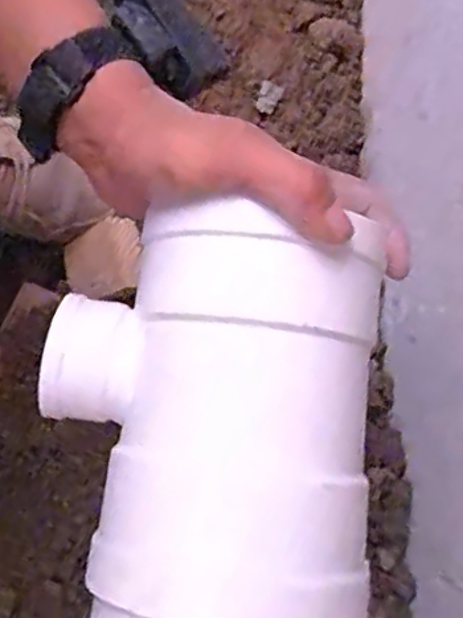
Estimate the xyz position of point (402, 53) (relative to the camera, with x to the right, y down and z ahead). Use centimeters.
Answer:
(15.0, -22.3, 61.5)

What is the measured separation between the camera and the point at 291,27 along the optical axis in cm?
72.5

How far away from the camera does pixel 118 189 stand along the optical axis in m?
0.348

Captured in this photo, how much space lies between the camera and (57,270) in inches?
26.38

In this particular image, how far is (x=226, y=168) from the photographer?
0.979 ft

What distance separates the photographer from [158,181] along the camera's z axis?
321mm

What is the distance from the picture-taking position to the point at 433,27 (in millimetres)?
556

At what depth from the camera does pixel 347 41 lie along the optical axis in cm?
68.9

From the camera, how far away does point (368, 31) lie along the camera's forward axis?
0.691 m

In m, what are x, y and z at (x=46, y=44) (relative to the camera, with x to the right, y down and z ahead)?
(-0.087, -0.124, 0.332)

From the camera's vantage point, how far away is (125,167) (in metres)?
0.330
